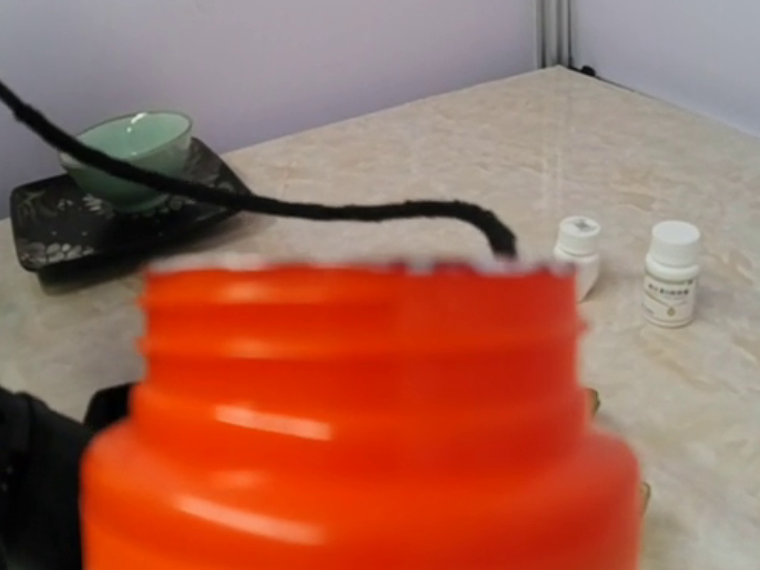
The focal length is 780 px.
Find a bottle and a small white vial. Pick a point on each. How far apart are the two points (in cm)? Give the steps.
Bottle: at (578, 232), depth ≈ 47.5 cm
Small white vial: at (670, 260), depth ≈ 43.9 cm
Offset in the image plane ≈ 4.9 cm
Depth offset = 47.5 − 43.9 = 3.6 cm
Straight-line distance = √(offset in the image plane² + depth offset²) = √(4.9² + 3.6²) = 6.1 cm
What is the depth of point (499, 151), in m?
0.722
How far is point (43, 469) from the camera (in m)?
0.222
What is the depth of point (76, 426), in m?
0.243
